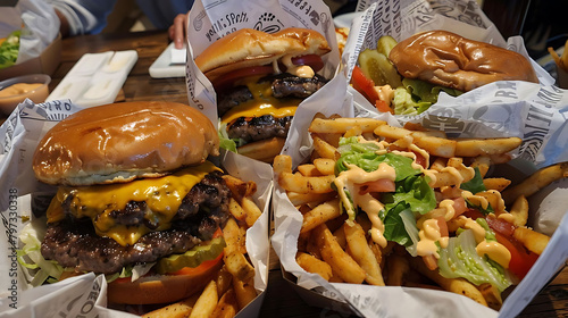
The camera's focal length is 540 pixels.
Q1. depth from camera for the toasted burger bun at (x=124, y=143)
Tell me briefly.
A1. About 31.2 cm from the camera.

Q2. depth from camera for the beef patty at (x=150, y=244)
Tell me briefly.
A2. About 30.6 cm from the camera.

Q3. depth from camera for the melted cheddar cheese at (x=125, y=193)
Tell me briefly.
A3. About 30.7 cm from the camera.

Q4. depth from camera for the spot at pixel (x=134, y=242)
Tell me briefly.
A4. About 30.6 cm from the camera.

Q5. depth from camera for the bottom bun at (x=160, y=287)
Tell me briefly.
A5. About 31.2 cm from the camera.

